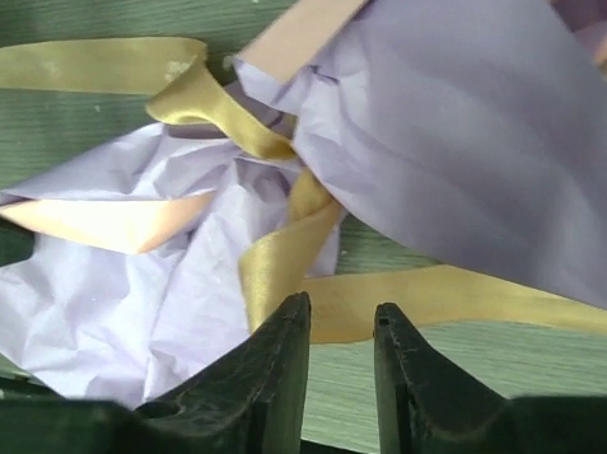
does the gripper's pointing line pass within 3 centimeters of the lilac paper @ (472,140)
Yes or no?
No
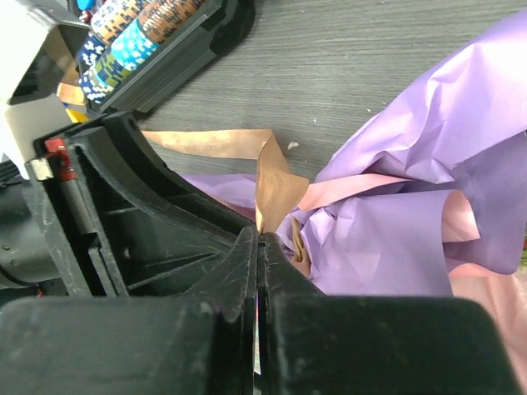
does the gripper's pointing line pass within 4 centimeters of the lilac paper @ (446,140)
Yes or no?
No
